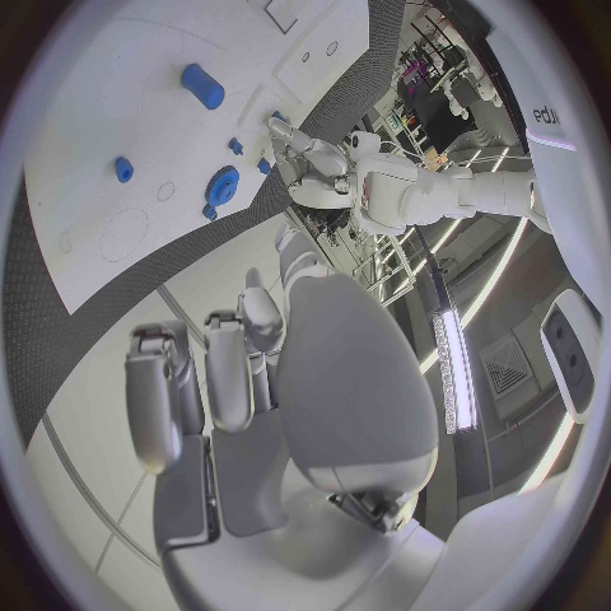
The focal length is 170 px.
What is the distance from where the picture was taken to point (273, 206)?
23.22 inches

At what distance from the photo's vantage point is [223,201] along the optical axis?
0.25 m

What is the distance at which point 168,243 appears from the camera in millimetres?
230

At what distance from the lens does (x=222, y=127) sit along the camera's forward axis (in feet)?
0.50

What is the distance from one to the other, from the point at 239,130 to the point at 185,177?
0.289ft

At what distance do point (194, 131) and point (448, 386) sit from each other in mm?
813

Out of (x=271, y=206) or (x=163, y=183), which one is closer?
(x=163, y=183)

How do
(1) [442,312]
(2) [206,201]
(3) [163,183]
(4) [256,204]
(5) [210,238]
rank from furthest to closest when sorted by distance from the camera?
(1) [442,312] → (4) [256,204] → (5) [210,238] → (2) [206,201] → (3) [163,183]

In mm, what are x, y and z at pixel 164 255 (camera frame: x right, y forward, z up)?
(-234, 242, 71)

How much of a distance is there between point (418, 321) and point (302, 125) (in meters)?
3.07

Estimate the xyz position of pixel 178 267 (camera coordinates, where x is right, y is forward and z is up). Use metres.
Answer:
(-0.264, 0.321, 0.067)

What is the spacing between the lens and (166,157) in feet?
0.39

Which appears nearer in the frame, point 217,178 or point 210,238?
point 217,178

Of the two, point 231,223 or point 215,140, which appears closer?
point 215,140

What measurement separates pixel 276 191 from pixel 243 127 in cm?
33.9

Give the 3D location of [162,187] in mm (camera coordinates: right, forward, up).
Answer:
(-156, 142, 108)

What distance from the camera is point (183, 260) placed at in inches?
12.63

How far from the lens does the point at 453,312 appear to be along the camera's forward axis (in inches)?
19.97

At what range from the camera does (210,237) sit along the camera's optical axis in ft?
1.20

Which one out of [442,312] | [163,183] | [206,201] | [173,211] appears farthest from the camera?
[442,312]

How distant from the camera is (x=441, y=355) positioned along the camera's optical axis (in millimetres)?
503

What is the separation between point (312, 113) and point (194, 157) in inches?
10.30

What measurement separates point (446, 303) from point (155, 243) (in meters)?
0.87
